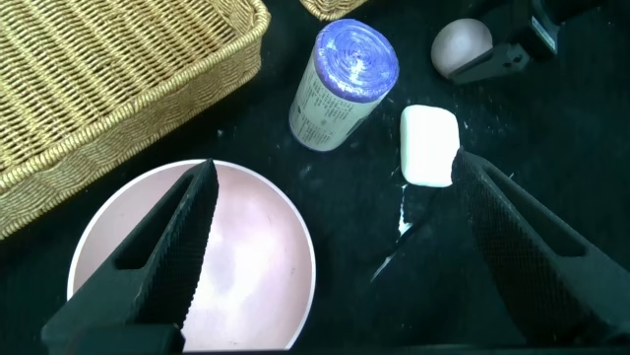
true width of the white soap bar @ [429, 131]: 0.063 metres
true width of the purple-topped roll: 0.060 metres
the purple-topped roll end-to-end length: 0.117 metres
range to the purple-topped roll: 0.217 metres
